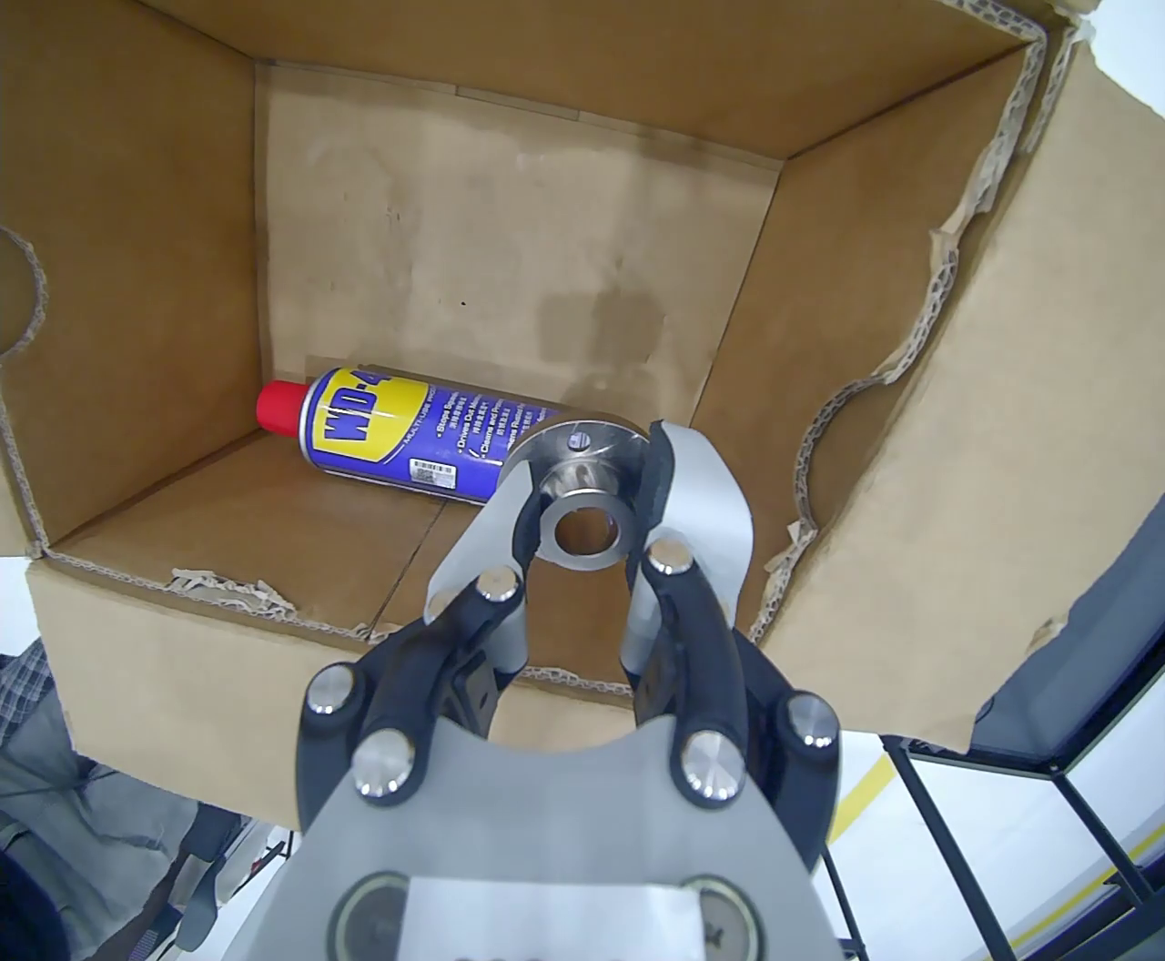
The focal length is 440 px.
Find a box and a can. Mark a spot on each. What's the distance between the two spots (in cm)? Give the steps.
Box: at (730, 218), depth ≈ 23.1 cm
Can: at (366, 425), depth ≈ 23.2 cm
Difference across the image ≈ 22.7 cm
Depth difference = 23.2 - 23.1 = 0.1 cm
Straight-line distance = √(difference across the image² + depth difference²) = √(22.7² + 0.1²) = 22.7 cm
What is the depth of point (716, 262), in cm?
24.1
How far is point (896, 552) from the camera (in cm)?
13.7
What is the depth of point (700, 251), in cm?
23.9
